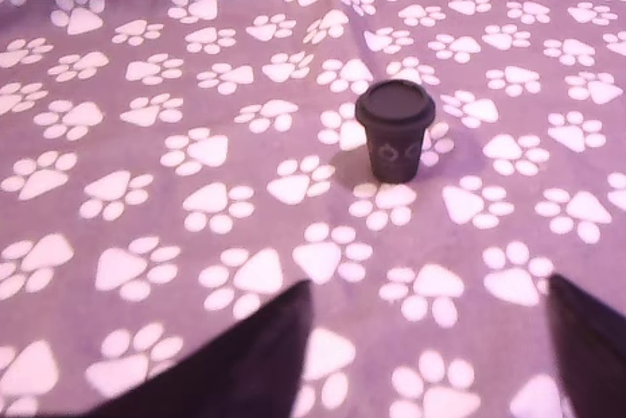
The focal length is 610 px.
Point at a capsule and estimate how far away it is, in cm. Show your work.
Pixel: (395, 131)
Edge pixels: (395, 80), (395, 184)
Size in pixels = 184 − 80 = 104 px
True size ≈ 4.8 cm
Distance = focal length × true size / size in pixels = 610 × 4.8 / 104 = 28.2 cm
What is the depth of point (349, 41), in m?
0.369
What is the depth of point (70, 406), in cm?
20.4
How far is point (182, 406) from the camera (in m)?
0.083
